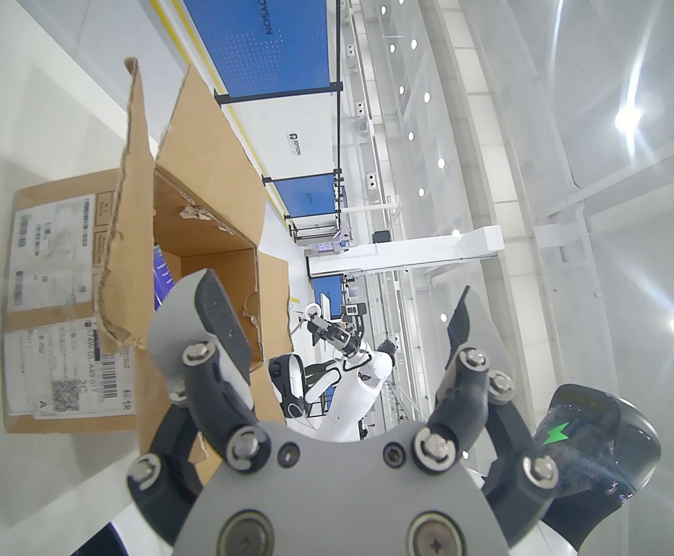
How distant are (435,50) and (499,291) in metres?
5.646

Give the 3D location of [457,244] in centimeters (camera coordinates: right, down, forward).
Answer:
(246.2, -71.9, 542.6)

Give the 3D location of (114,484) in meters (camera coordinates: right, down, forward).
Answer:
(-0.290, 0.261, 0.288)

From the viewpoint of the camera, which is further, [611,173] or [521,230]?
[521,230]

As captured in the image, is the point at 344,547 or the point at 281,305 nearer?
the point at 344,547

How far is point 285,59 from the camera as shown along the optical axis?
1.915 meters

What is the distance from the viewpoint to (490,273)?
17.543ft

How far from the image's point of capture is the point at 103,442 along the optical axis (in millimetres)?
282

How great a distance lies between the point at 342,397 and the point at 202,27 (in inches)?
99.24

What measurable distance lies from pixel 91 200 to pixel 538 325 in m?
5.887

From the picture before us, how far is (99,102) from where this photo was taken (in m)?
0.335

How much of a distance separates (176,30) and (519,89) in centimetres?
541.7

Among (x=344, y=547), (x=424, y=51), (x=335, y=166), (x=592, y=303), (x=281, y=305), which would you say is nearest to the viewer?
(x=344, y=547)

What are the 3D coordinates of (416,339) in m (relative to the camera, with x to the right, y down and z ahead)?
(2.017, 1.715, 7.001)

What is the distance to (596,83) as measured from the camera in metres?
3.163

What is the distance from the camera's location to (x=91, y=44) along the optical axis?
0.918 metres

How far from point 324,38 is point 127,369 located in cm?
243.0

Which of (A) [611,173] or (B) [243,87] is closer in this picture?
(B) [243,87]

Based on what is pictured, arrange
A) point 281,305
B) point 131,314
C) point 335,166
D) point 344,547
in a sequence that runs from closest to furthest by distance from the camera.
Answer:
point 344,547
point 131,314
point 281,305
point 335,166

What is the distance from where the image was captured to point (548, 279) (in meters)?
4.557

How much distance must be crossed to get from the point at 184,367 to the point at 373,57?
880.5 centimetres

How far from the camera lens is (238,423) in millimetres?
69

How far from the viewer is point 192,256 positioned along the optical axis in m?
0.506
